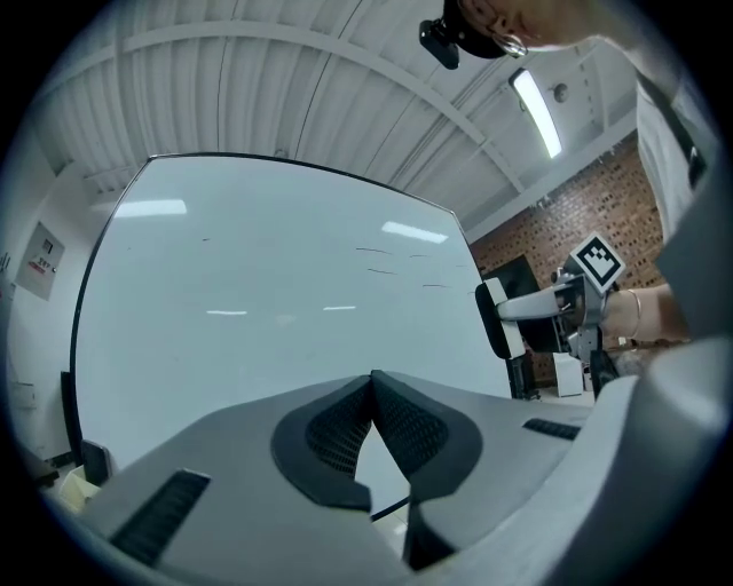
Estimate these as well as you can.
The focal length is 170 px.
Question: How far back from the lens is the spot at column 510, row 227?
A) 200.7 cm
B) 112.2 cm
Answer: A)

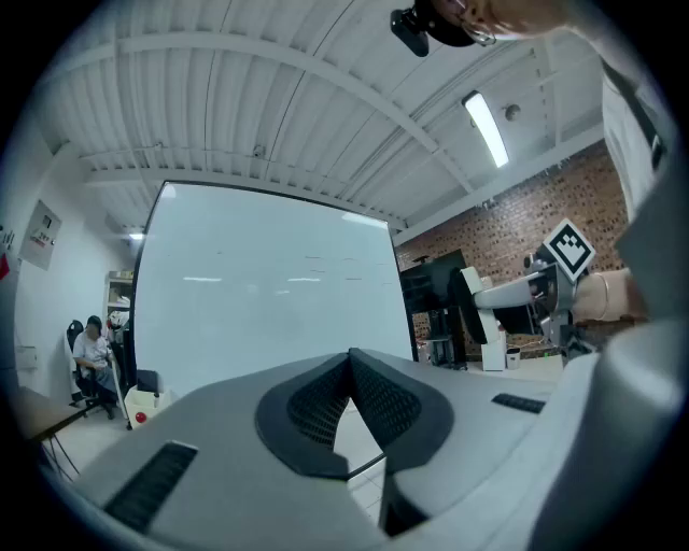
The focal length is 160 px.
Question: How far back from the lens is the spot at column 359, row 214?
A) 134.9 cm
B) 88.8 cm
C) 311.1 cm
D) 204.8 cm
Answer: B)

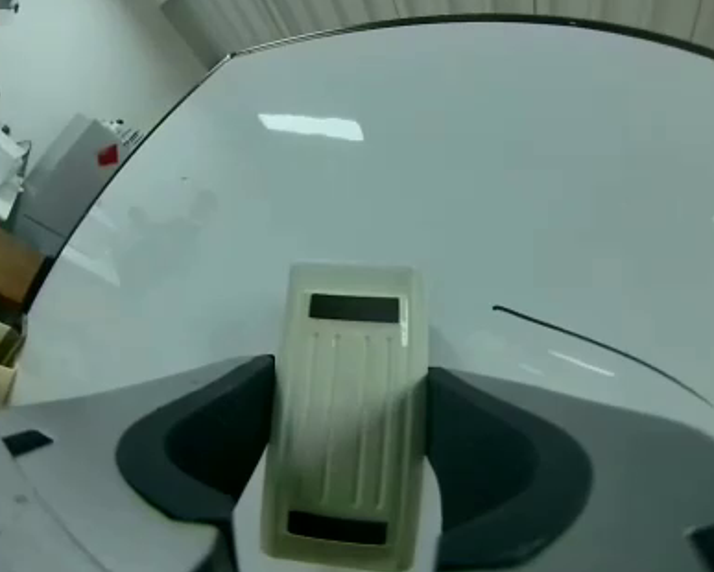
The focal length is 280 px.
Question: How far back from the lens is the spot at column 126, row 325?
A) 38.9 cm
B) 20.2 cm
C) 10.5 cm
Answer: B)

